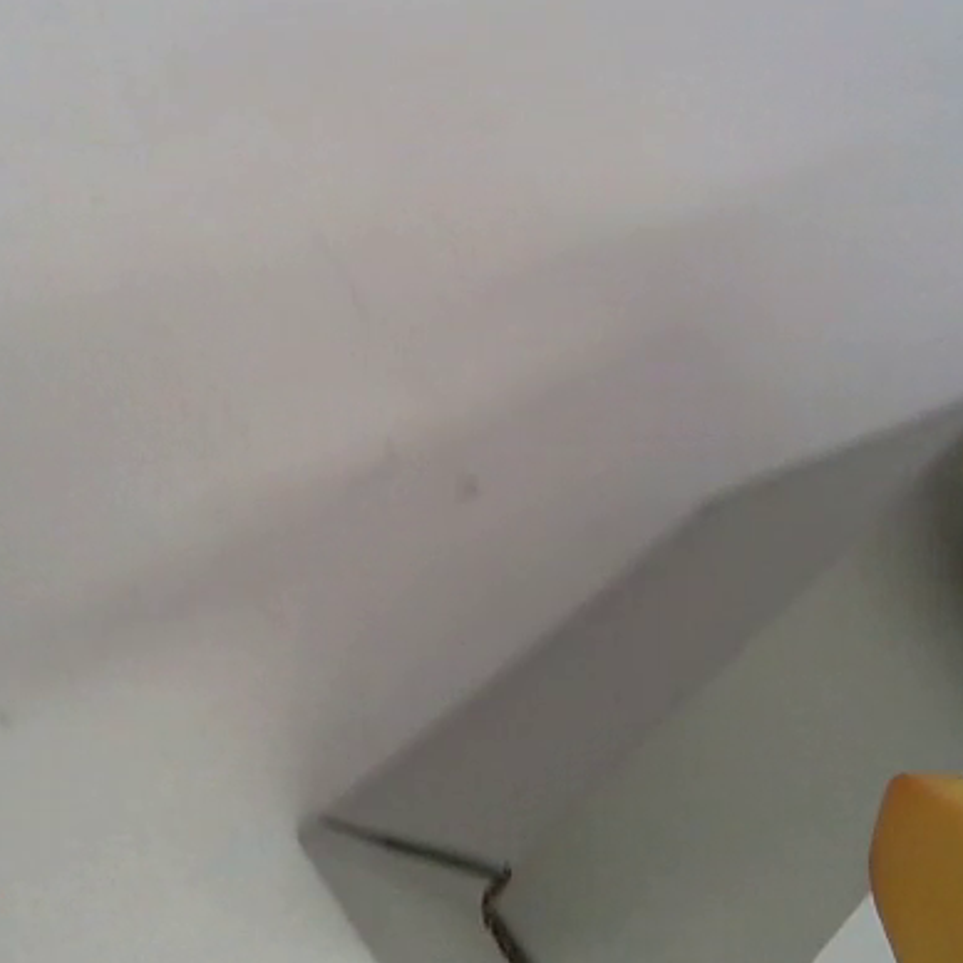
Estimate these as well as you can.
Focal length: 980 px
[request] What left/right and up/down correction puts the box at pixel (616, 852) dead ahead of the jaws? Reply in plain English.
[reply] Getting the TCP in line with the box at pixel (616, 852) takes 31 millimetres to the right and 37 millimetres down.
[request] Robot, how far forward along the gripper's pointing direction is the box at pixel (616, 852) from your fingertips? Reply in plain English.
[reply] The fingertips would draw level with the box at pixel (616, 852) after a forward move of 30 millimetres.
